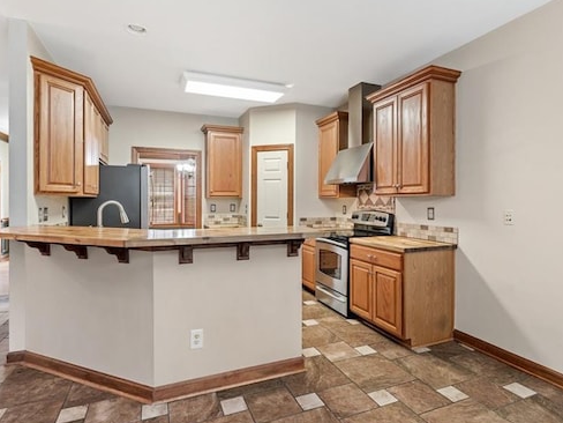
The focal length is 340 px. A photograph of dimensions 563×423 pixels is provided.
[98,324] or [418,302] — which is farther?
[418,302]

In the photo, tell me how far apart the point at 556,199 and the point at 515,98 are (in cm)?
84

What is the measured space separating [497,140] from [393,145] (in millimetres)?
928

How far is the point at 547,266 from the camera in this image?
93.7 inches

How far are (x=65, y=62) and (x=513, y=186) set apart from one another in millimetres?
4335

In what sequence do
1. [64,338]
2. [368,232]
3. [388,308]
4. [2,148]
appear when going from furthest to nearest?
[2,148]
[368,232]
[388,308]
[64,338]

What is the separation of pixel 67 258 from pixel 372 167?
9.93 ft

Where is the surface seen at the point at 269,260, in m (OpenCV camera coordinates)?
(-0.08, 0.35, 2.46)

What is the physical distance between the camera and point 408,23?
2.64 m

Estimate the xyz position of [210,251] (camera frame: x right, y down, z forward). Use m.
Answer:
(-0.47, 0.26, 2.29)

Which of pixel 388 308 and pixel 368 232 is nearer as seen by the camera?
pixel 388 308

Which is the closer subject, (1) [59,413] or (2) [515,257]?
(1) [59,413]

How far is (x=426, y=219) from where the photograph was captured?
3.43 metres

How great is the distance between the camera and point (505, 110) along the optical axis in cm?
263

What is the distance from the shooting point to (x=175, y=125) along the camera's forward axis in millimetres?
5440

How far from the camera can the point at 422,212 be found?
136 inches

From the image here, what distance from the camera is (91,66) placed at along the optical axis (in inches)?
143

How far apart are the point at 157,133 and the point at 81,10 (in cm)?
283

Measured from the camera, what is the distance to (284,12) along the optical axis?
99.1 inches

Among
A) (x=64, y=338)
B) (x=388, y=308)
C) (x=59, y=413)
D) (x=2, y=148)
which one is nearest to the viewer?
(x=59, y=413)

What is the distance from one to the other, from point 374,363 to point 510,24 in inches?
113

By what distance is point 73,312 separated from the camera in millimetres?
2508

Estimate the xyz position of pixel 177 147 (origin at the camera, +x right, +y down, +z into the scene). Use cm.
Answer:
(-165, -102, 543)
